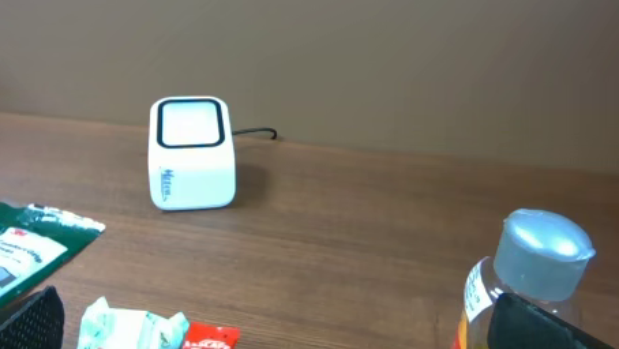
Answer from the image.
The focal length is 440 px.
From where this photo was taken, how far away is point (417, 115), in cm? 60.0 centimeters
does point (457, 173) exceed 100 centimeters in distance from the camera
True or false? false
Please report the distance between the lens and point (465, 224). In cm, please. 48.1 centimeters
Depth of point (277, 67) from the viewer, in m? 0.590 meters
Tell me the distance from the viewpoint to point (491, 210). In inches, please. 20.0 inches
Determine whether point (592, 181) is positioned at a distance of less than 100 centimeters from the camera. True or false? true
